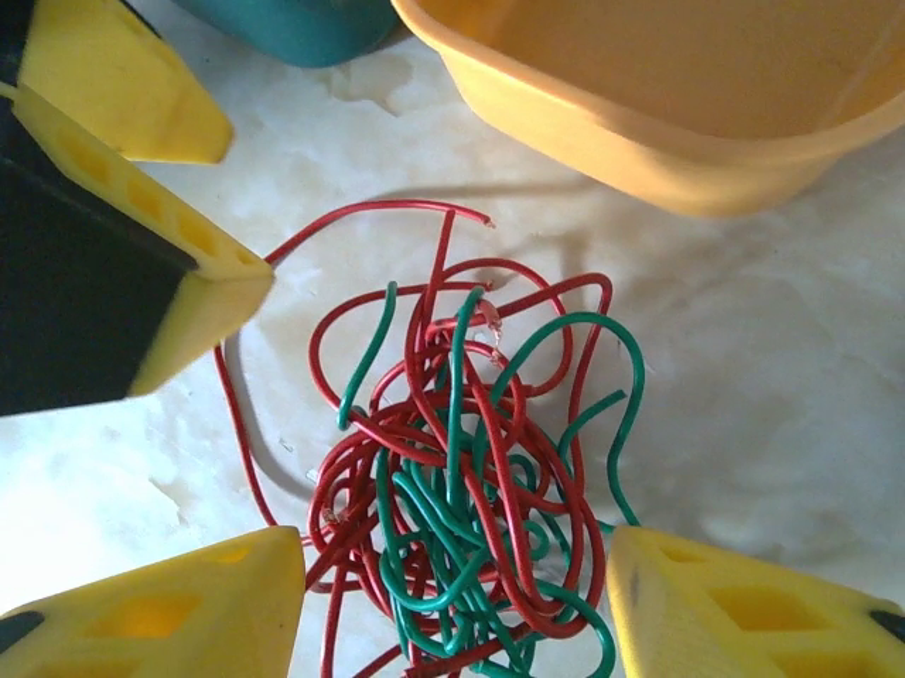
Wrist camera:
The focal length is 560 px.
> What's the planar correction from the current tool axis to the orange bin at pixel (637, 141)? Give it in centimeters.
4.6 right, 5.8 up
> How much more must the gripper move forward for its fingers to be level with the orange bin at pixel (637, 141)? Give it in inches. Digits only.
3.1
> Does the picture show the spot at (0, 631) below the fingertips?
yes
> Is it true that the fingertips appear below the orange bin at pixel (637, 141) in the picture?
yes
